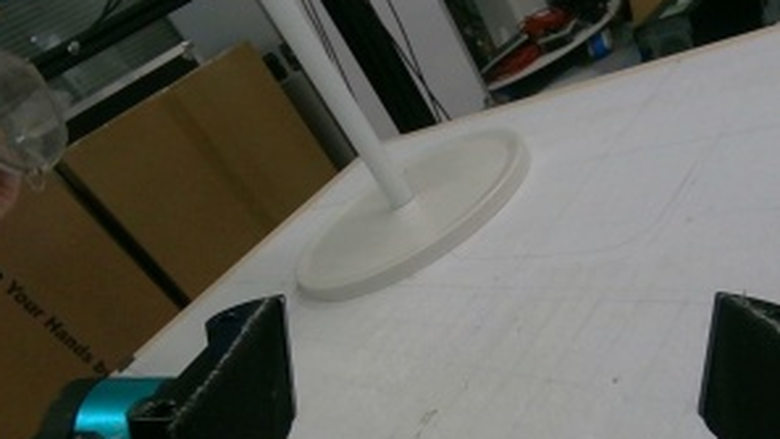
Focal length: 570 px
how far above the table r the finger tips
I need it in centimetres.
9.0 centimeters.
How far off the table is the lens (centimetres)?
15.1 centimeters.
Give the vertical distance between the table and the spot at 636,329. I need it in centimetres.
0.0 centimeters.
